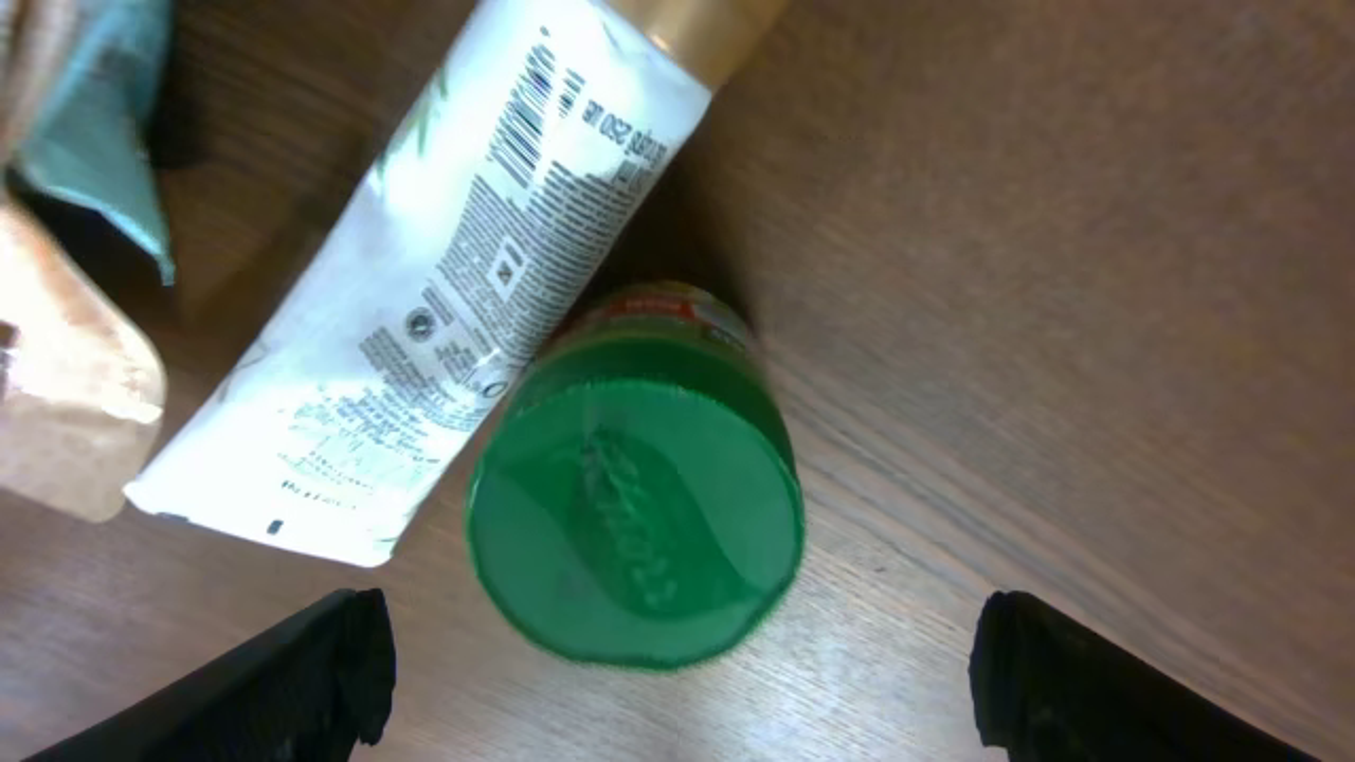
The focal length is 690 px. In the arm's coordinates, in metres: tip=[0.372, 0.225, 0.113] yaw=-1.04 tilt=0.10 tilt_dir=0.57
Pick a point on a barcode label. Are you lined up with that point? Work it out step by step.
Barcode label: at (515, 149)
Where the gripper would land: (672, 505)
Error right in the image ≈ -0.034 m
Error up in the image ≈ 0.063 m
Image right, in the arm's axes = (cos(yaw), sin(yaw)) = (cos(-1.04), sin(-1.04)) = (0.506, -0.862)
Image up, in the arm's axes = (-sin(yaw), cos(yaw)) = (0.862, 0.506)
Move = error right × image right + error up × image up = -0.034 × (0.506, -0.862) + 0.063 × (0.862, 0.506) = (0.037, 0.061) m
Target = tip + move = (0.372, 0.225) + (0.037, 0.061) = (0.409, 0.286) m
Distance to move = √(0.037² + 0.061²) = 0.071 m
Lined up (within 0.02 m)? 0.071 ≥ 0.02, so no
